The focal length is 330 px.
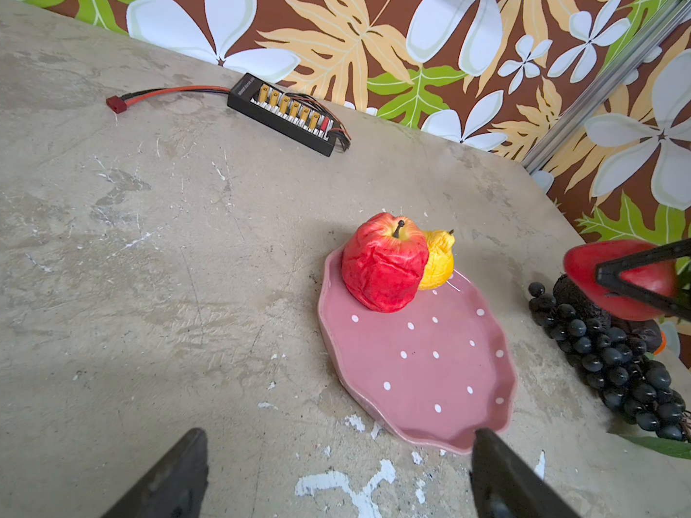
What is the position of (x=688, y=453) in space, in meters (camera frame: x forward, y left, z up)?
(0.319, -0.333, -0.178)

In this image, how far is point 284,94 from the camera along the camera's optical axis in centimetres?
43.1

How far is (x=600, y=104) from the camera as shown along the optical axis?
718mm

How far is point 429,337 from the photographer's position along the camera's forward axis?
30.0 cm

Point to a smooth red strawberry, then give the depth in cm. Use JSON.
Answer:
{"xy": [591, 265], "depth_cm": 26.2}

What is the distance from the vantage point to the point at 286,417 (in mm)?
214

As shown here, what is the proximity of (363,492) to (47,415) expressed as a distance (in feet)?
0.60

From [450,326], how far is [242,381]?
201 millimetres

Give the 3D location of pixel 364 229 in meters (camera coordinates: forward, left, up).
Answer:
(0.263, -0.015, 0.022)

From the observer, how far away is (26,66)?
299 mm

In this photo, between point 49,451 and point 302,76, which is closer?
point 49,451

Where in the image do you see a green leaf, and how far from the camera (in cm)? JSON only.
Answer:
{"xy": [673, 448], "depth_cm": 32.0}

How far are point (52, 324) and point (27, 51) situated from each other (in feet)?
0.94

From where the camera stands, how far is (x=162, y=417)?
0.18 meters

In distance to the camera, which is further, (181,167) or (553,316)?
(553,316)

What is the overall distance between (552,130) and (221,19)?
2.386 ft

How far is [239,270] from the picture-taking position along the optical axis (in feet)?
0.87

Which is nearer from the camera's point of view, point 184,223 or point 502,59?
point 184,223

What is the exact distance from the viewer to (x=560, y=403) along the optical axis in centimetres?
33.8
